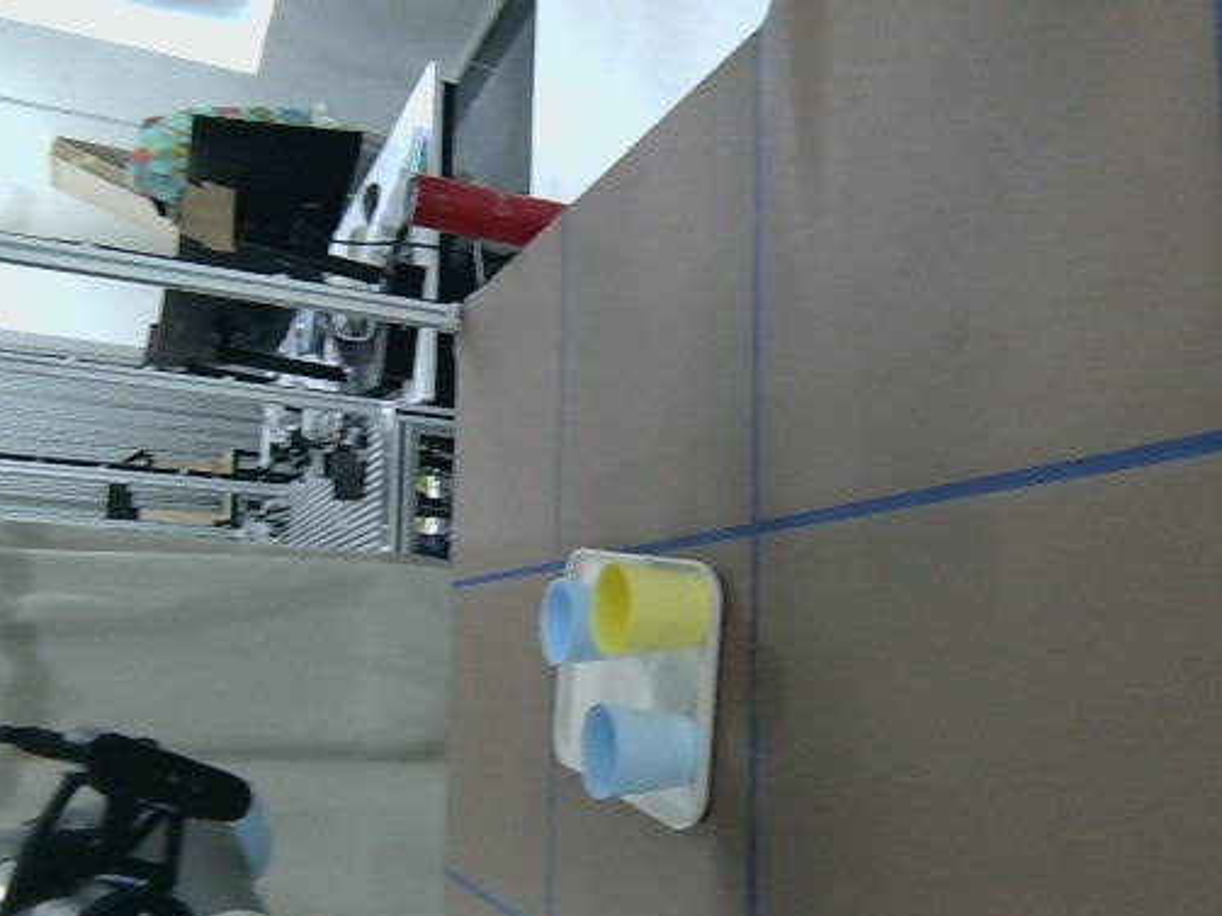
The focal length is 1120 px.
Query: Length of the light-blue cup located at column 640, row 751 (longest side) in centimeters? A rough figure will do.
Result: 9 cm
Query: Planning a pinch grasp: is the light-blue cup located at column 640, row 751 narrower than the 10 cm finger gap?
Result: yes
